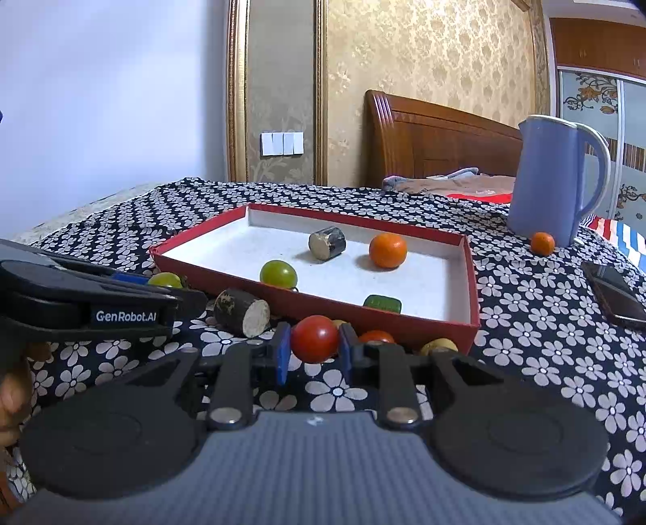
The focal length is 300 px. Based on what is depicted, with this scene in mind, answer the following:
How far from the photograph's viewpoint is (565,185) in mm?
383

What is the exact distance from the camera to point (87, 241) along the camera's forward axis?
1.379ft

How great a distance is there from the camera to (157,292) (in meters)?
0.132

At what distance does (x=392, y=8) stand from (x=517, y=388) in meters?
1.731

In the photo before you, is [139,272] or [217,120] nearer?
[139,272]

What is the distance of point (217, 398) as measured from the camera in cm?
6.3

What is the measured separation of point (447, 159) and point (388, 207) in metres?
1.149

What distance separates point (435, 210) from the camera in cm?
58.0

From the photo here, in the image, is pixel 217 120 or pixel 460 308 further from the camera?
pixel 217 120

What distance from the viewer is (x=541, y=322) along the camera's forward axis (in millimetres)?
232

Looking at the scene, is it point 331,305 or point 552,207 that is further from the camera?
point 552,207

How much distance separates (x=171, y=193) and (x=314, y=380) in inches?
27.69

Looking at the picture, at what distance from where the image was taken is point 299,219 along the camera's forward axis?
16.74 inches

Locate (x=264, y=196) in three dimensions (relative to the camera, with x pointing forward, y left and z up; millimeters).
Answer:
(653, 109, 130)

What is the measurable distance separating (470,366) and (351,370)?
1.58 inches

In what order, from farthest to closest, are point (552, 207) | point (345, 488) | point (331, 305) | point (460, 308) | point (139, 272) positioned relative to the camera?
1. point (552, 207)
2. point (139, 272)
3. point (460, 308)
4. point (331, 305)
5. point (345, 488)

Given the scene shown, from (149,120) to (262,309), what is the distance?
42.03 inches

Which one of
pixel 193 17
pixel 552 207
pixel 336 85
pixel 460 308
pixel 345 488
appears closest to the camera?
pixel 345 488

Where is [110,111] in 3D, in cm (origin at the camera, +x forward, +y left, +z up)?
(83.9, 75.8, 53.8)

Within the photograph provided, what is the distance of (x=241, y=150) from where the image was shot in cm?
105.7

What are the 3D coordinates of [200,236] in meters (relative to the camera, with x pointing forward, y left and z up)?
(0.371, 0.146, 0.024)

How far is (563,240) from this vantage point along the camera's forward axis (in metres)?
0.410

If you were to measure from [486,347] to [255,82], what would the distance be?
1140mm
